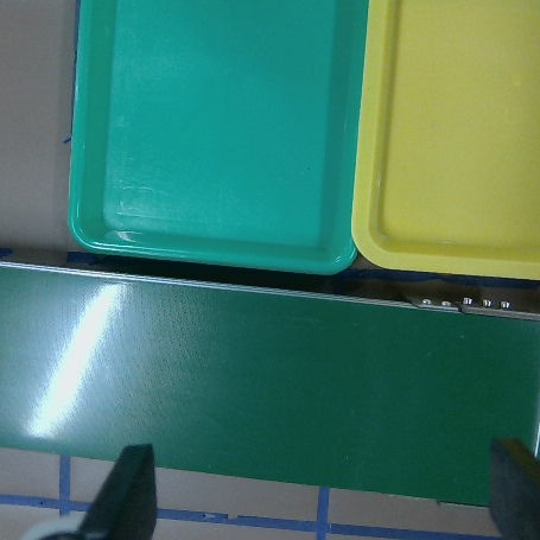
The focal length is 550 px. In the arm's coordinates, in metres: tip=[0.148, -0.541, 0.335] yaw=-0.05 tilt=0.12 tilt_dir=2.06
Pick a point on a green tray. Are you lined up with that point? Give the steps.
Green tray: pixel (218, 86)
Going straight down, the gripper lands at: (315, 325)
Offset right in the picture: about -0.080 m
Offset up in the picture: about 0.203 m
Picture right, in the arm's axes = (cos(yaw), sin(yaw)) = (cos(-0.05), sin(-0.05)) = (0.999, -0.050)
Picture up, in the arm's axes = (-sin(yaw), cos(yaw)) = (0.050, 0.999)
Move = offset right * picture right + offset up * picture up = -0.080 * (0.999, -0.050) + 0.203 * (0.050, 0.999) = (-0.070, 0.207) m
New position = tip + move = (0.148, -0.541) + (-0.070, 0.207) = (0.078, -0.334) m
Distance to move = sqrt((-0.070)^2 + 0.207^2) = 0.219 m
Lined up (within 0.02 m)? 0.219 >= 0.02, so no
